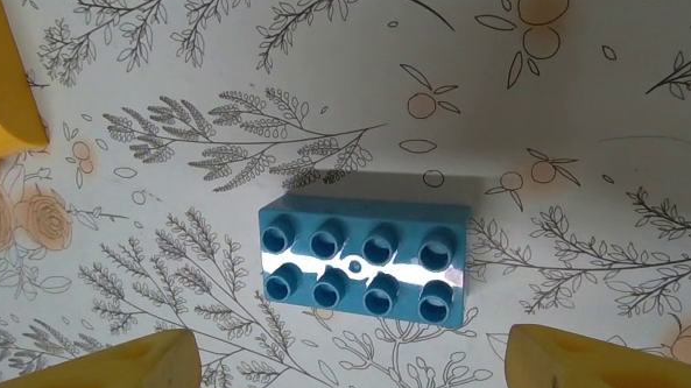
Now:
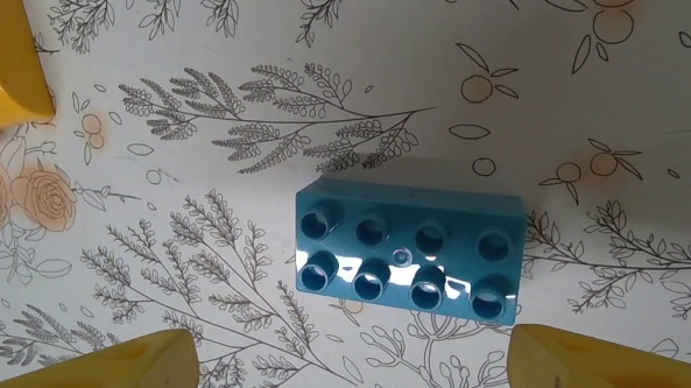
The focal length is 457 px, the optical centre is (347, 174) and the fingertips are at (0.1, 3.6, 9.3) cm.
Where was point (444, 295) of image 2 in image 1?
[395, 301]
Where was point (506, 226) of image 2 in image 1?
[447, 235]
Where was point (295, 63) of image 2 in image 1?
[257, 88]
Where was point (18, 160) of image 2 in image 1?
[18, 186]
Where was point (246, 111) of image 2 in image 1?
[216, 134]
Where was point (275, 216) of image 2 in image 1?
[248, 230]
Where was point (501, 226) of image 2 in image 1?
[442, 235]
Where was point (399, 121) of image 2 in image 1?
[353, 139]
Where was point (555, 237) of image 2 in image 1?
[503, 242]
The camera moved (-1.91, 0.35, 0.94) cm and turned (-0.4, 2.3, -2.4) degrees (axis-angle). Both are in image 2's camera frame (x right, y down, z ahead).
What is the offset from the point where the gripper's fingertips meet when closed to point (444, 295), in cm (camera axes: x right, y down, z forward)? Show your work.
Same point in image 1: (395, 301)
Lens distortion: small
Corrected for the turn = (395, 301) rotated by (0.4, -2.3, 2.4) degrees = (371, 299)
Parallax in x = 371 - 444 = -73 px
Pixels from centre = 371 - 347 = 24 px
Depth = (focal length * move right - pixels from centre * move ahead) / parallax = (457 * (-1.91) - 24 * 0.94) / (-73) = (-872.87 - 22.56) / (-73) = -895.43 / (-73) = 12.3 cm
Right of the camera = (x - centre x) * depth / focal length = (444 - 347) * 12.3 / 457 = 2.6 cm
Down from the camera = (y - centre y) * depth / focal length = (295 - 174) * 12.3 / 457 = 3.3 cm
Offset = (right, down, depth) - fingertips = (2.6, 3.3, 12.3) - (0.1, 3.6, 9.3) = (2.5, -0.3, 3.0) cm
Is that point where the fingertips would close? no
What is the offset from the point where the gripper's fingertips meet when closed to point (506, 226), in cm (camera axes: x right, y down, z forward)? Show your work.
Same point in image 1: (447, 235)
Lens distortion: small
Corrected for the turn = (447, 235) rotated by (0.4, -2.3, 2.4) degrees = (425, 235)
Parallax in x = 425 - 506 = -81 px
Pixels from centre = 425 - 347 = 78 px
Depth = (focal length * move right - pixels from centre * move ahead) / parallax = (457 * (-1.91) - 78 * 0.94) / (-81) = (-872.87 - 73.32) / (-81) = -946.19 / (-81) = 11.7 cm
Right of the camera = (x - centre x) * depth / focal length = (506 - 347) * 11.7 / 457 = 4.1 cm
Down from the camera = (y - centre y) * depth / focal length = (226 - 174) * 11.7 / 457 = 1.3 cm
Offset = (right, down, depth) - fingertips = (4.1, 1.3, 11.7) - (0.1, 3.6, 9.3) = (4.0, -2.3, 2.4) cm
Is that point where the fingertips would close? no
